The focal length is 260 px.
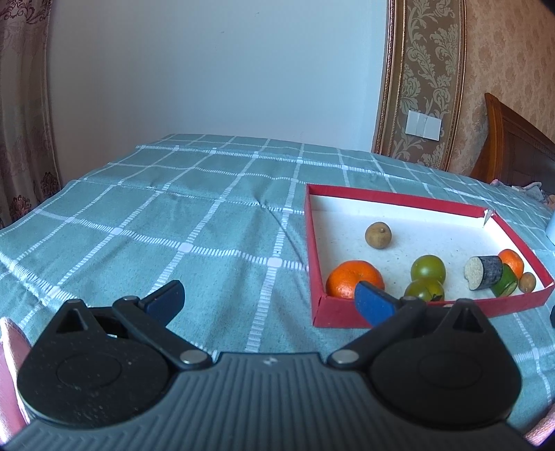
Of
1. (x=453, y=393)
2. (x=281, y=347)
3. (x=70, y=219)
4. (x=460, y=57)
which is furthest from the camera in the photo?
(x=460, y=57)

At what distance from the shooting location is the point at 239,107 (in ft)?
2.625

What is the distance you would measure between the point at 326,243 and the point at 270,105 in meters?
0.672

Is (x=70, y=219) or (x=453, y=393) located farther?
(x=70, y=219)

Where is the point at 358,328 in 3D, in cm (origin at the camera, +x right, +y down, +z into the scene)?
(6.6, 8.0, 17.2)

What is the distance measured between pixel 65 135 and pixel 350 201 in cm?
104.2

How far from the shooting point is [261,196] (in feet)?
1.173

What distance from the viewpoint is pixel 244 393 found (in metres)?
0.047

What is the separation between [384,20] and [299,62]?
1.152 ft

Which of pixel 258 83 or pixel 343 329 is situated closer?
pixel 343 329

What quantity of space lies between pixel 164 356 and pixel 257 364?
26 mm

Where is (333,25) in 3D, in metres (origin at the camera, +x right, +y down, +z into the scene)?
(0.211, -0.646, 0.662)

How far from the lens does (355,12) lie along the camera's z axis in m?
0.629

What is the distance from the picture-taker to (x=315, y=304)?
17.3cm

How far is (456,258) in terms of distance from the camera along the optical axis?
25.3 cm

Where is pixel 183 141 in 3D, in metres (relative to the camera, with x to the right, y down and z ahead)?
(-0.225, -0.206, 0.627)

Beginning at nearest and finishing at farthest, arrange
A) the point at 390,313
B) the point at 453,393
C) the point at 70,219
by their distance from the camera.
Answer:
the point at 453,393, the point at 390,313, the point at 70,219

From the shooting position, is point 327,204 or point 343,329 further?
point 327,204

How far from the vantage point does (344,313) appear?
162 millimetres

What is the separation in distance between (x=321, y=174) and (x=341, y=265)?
305 mm

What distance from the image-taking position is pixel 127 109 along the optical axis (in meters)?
0.753

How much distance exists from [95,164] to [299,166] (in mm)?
819

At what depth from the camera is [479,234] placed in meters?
0.303
